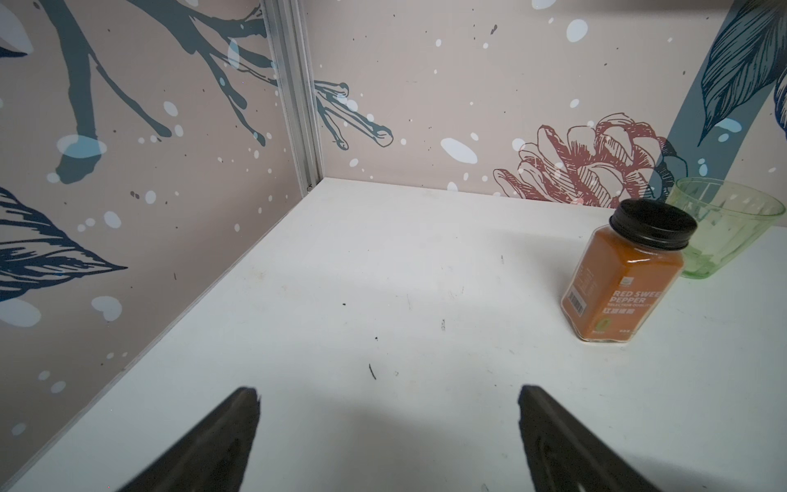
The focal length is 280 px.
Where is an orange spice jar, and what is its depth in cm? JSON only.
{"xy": [629, 267], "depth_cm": 18.8}
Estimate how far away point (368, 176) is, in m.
0.528
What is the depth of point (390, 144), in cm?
48.9
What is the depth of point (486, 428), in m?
0.186
